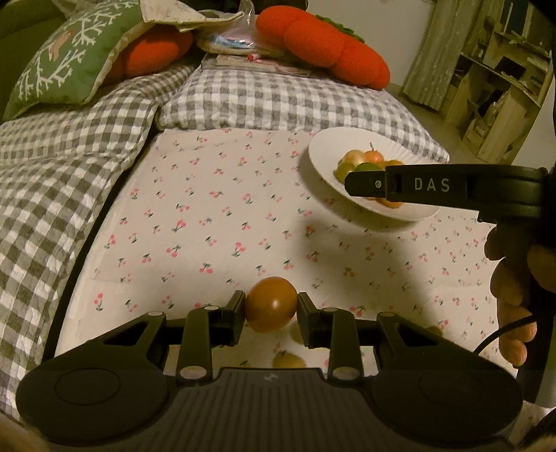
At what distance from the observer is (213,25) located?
1.489 ft

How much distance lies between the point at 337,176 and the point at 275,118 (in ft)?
0.592

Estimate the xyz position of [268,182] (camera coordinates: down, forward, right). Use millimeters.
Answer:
(-75, 346, -2)

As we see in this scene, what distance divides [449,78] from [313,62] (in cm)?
205.9

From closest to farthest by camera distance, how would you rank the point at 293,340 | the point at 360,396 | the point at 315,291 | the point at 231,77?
the point at 360,396 → the point at 293,340 → the point at 315,291 → the point at 231,77

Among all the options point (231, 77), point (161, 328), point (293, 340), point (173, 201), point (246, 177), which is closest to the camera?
point (161, 328)

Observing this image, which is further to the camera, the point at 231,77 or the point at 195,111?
the point at 231,77

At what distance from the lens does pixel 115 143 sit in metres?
0.319

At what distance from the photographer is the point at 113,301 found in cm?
21.8

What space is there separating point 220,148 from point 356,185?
0.871 ft

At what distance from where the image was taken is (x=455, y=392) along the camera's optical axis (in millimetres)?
43

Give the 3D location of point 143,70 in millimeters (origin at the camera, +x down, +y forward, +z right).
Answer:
(-364, 424, -273)

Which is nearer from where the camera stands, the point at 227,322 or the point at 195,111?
the point at 227,322

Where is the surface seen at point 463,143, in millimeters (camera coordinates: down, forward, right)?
(-767, 1547, 1558)

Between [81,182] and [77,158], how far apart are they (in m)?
0.056

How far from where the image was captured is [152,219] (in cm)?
28.7

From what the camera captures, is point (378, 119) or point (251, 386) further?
point (378, 119)

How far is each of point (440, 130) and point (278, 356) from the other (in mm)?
2148

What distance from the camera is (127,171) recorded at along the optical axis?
0.335m

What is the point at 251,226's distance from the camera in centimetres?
29.6

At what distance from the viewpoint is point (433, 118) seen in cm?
174.5

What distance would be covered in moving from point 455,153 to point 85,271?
6.502 feet

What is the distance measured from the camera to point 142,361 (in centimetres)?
6.0
